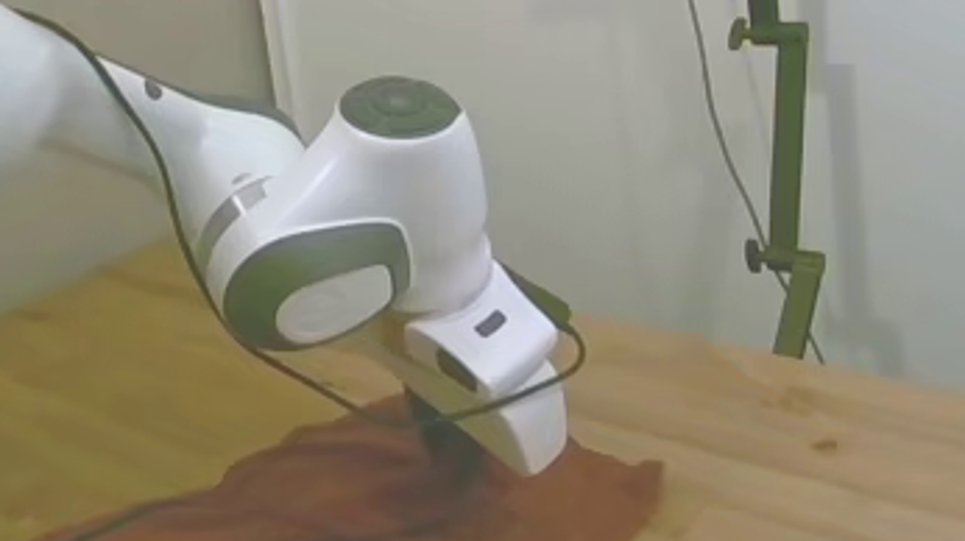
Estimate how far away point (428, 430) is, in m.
0.805
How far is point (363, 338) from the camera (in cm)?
79.5
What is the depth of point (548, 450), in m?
0.687
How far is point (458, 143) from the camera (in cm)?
61.9
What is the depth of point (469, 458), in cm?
77.2
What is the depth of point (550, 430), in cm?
68.2
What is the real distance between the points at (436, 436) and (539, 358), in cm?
17.6
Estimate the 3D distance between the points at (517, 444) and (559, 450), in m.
0.037
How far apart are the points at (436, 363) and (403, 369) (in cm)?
9.3
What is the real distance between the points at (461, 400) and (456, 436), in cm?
6.6
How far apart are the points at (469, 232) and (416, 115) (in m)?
0.084
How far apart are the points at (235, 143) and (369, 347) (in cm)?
21.3
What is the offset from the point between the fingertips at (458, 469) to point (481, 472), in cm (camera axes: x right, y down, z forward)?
1.4, -0.5, -2.2
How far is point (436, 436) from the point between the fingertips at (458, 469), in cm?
3.9
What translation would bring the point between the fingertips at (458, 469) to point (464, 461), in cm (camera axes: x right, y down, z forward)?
-0.1, -2.0, -4.4
